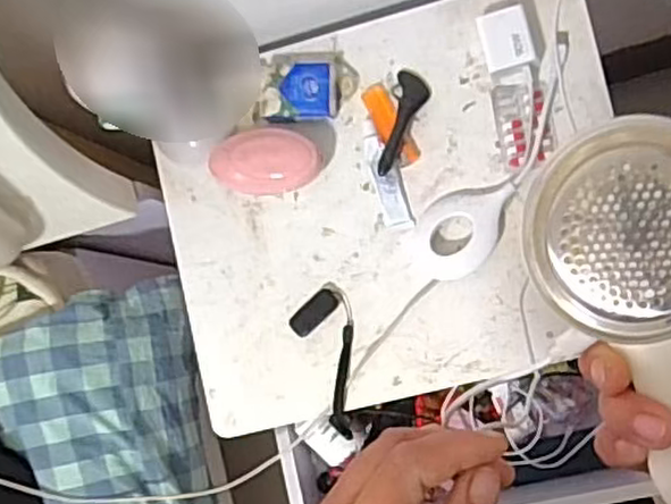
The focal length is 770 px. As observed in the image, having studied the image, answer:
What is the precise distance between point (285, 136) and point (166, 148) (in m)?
0.14

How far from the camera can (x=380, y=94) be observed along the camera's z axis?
31.28 inches

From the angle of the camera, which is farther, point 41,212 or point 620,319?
point 41,212

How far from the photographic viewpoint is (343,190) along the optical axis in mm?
802

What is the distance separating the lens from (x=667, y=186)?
0.21 metres

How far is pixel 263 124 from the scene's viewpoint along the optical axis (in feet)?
2.71

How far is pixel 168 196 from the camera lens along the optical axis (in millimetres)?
854

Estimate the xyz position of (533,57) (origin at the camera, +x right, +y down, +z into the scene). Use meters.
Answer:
(0.191, -0.186, 0.740)

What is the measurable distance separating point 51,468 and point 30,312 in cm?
17.3

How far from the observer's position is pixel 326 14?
2.783 ft

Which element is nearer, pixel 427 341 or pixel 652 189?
pixel 652 189

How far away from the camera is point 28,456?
84.8 cm

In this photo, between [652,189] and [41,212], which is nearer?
[652,189]

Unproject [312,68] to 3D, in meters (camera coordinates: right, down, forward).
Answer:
(-0.019, -0.181, 0.802)

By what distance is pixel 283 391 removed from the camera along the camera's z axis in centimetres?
79.2

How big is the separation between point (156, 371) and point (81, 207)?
0.20 m

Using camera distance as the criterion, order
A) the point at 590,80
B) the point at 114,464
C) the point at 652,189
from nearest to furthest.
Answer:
the point at 652,189 < the point at 590,80 < the point at 114,464

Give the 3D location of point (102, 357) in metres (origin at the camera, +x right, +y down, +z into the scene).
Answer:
(-0.240, 0.113, 0.850)

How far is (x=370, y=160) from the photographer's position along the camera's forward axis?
2.604 feet

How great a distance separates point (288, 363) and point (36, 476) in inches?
11.59

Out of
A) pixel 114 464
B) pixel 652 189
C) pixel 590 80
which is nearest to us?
pixel 652 189

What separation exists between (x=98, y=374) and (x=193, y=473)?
6.16 inches

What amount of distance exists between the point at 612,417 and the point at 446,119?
552 millimetres
